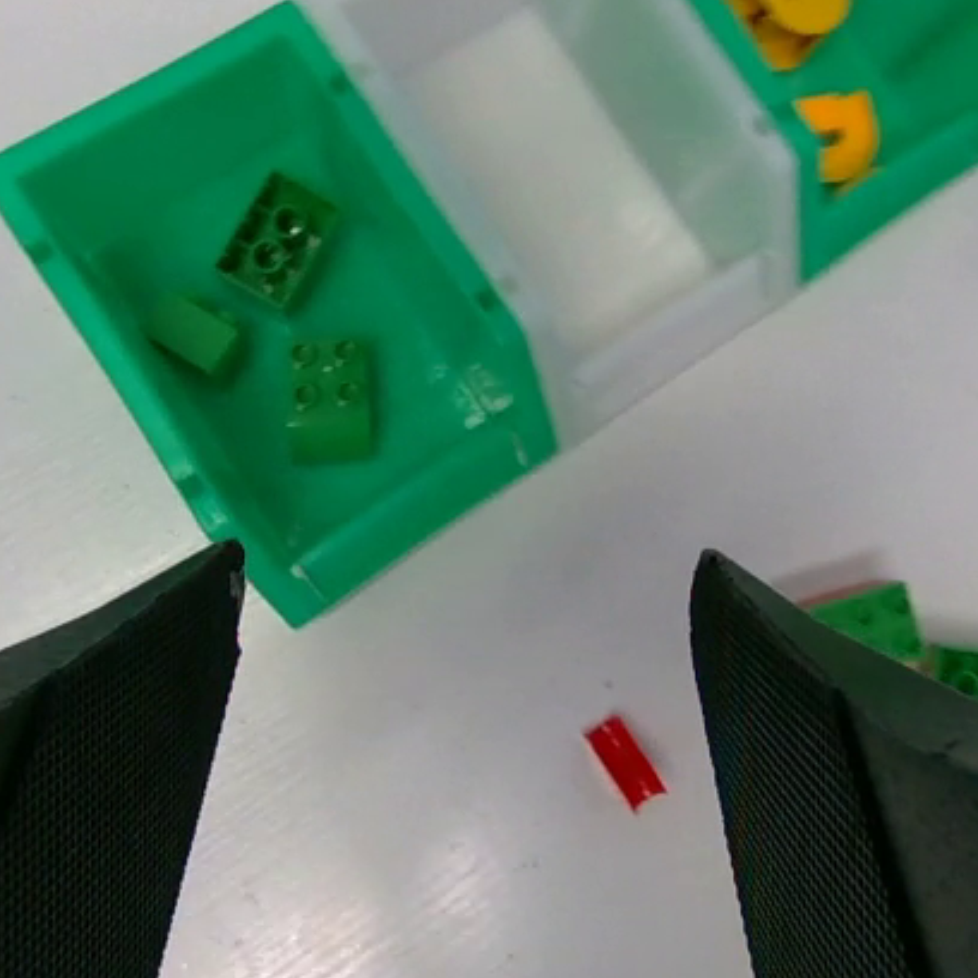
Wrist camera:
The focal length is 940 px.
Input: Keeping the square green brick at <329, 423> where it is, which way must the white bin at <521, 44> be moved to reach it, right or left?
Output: Left.
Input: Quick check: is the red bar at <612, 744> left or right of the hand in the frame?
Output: Right.
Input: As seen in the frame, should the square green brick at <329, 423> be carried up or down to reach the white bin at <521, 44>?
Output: Up.
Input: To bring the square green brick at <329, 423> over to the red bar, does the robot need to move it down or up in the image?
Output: Down.
